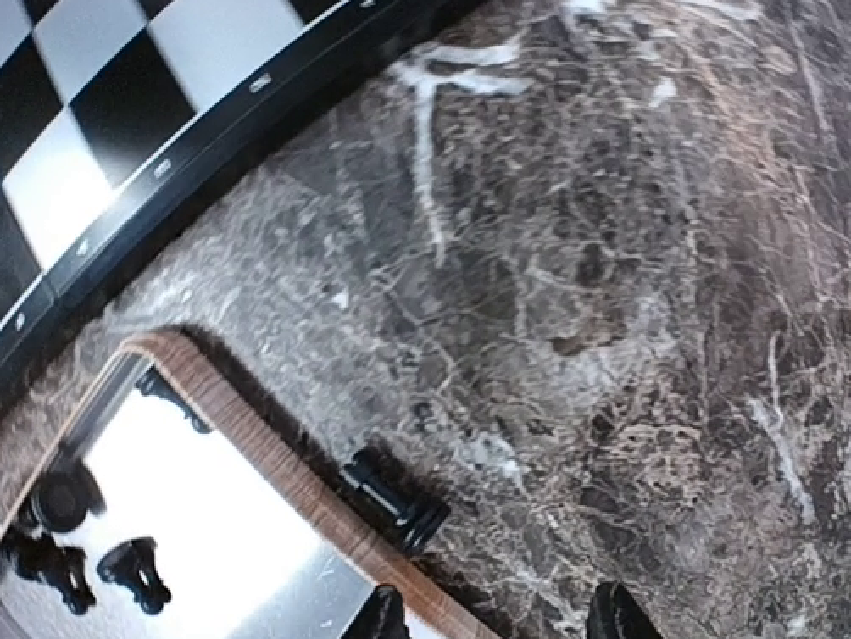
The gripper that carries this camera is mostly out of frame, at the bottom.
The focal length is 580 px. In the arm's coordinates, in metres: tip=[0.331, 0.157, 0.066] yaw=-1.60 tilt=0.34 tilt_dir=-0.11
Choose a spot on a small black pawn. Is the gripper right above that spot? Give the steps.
Small black pawn: at (126, 568)
Spot straight below the gripper: (493, 493)
Error right in the picture ≈ -0.112 m
Error up in the picture ≈ -0.028 m
Picture right, in the arm's axes = (cos(yaw), sin(yaw)) = (cos(-1.60), sin(-1.60)) = (-0.029, -1.000)
Picture up, in the arm's axes = (-sin(yaw), cos(yaw)) = (1.000, -0.029)
Move = error right × picture right + error up × picture up = -0.112 × (-0.029, -1.000) + (-0.028) × (1.000, -0.029) = (-0.025, 0.113) m
Target = tip + move = (0.331, 0.157) + (-0.025, 0.113) = (0.306, 0.270) m
Length of the move = √((-0.025)² + 0.113²) = 0.116 m
Lined up (within 0.02 m)? 0.116 ≥ 0.02, so no
